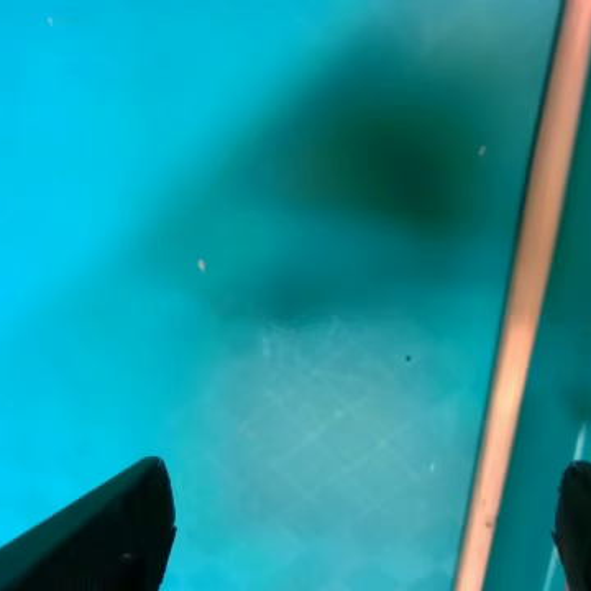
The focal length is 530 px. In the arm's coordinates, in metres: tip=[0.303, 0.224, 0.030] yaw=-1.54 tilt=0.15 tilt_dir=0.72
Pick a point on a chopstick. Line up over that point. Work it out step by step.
Chopstick: pixel (513, 353)
Spot straight below the gripper: (378, 388)
Error right in the image ≈ 0.030 m
Error up in the image ≈ 0.012 m
Image right, in the arm's axes = (cos(yaw), sin(yaw)) = (cos(-1.54), sin(-1.54)) = (0.031, -1.000)
Image up, in the arm's axes = (-sin(yaw), cos(yaw)) = (1.000, 0.031)
Move = error right × image right + error up × image up = 0.030 × (0.031, -1.000) + 0.012 × (1.000, 0.031) = (0.013, -0.030) m
Target = tip + move = (0.303, 0.224) + (0.013, -0.030) = (0.316, 0.194) m
Length of the move = √(0.013² + (-0.030)²) = 0.033 m
Lined up before the move (within 0.02 m)? 0.033 ≥ 0.02, so no
